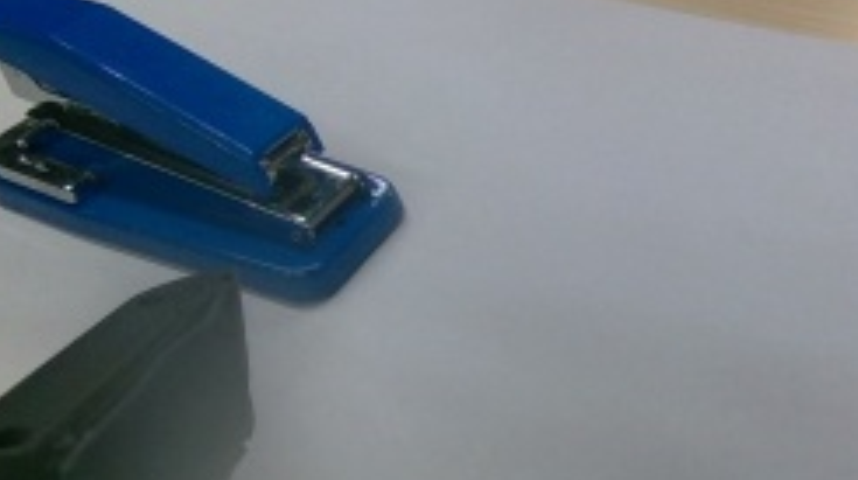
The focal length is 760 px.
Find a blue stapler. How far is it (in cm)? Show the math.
Location: (155, 159)
Edge pixels: (135, 251), (199, 58)
Size in pixels = √((199 - 135)² + (251 - 58)²) = 203 px
Real size ≈ 5.8 cm
Distance from the camera = focal length · real size / size in pixels = 760 · 5.8 / 203 = 21.7 cm
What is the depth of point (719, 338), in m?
0.194
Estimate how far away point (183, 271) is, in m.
0.217
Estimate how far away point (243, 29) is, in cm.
32.9
